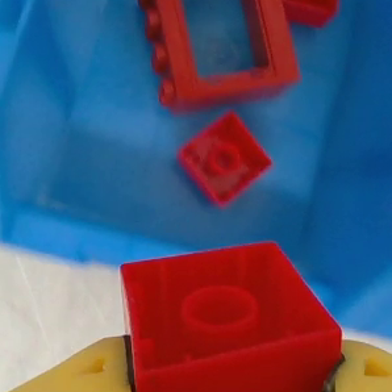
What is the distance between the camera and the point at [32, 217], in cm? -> 19.2
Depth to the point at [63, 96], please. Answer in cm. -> 22.1
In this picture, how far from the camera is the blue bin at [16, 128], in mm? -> 165
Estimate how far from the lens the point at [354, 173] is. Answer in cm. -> 21.8
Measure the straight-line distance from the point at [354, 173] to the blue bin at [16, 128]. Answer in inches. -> 5.3
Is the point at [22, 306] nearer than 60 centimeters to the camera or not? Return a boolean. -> true
